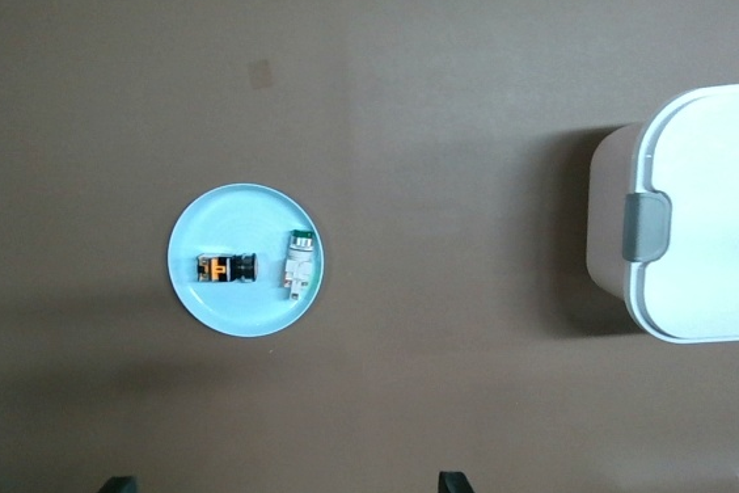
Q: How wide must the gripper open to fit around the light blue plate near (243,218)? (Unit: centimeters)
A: ~18.6 cm.
